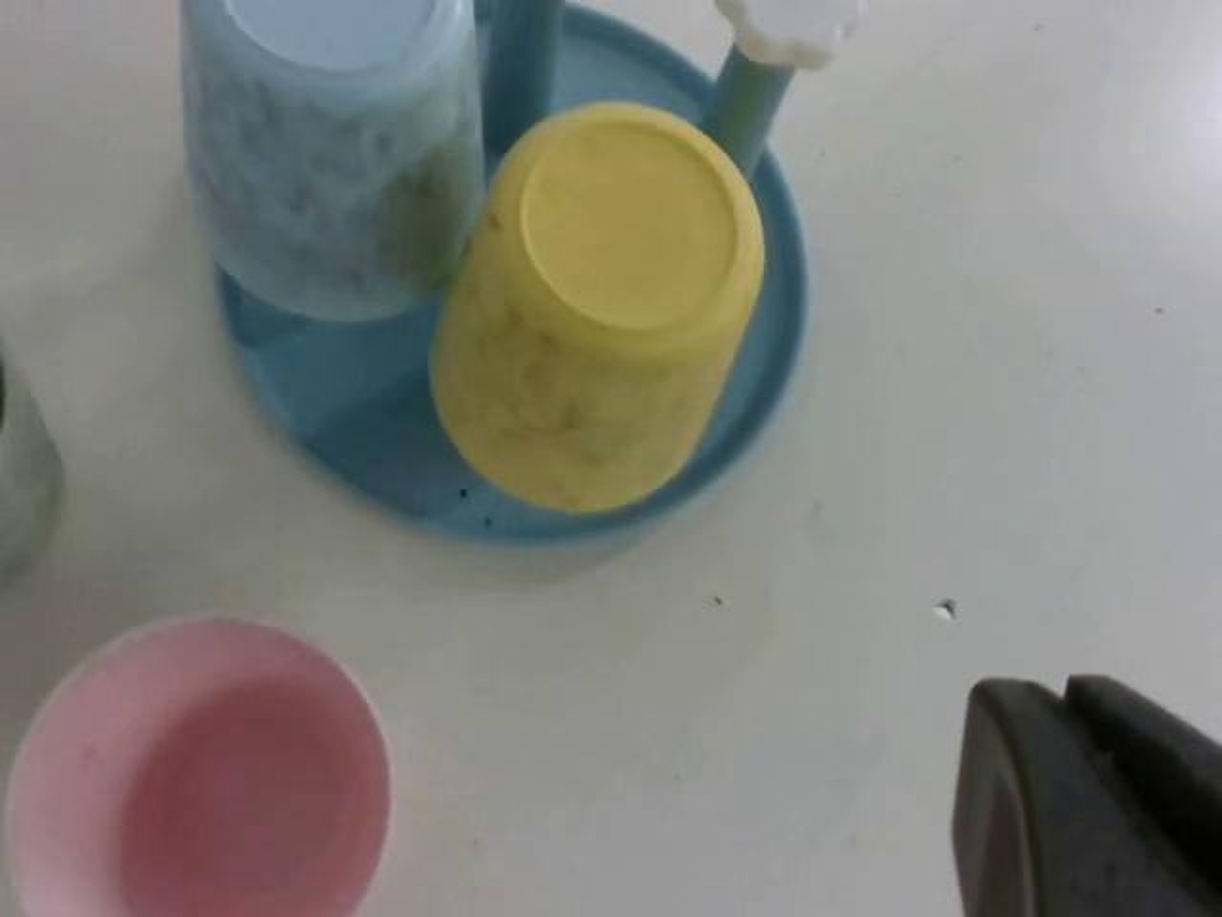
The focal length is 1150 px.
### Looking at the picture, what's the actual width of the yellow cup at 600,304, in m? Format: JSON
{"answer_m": 0.065}

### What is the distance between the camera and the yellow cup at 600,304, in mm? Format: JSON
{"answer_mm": 241}

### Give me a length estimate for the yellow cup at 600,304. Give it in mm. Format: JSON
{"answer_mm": 105}

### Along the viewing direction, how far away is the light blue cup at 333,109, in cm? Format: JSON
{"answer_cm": 24.0}

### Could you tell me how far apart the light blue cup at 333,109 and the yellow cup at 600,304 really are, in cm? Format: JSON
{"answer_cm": 6.8}

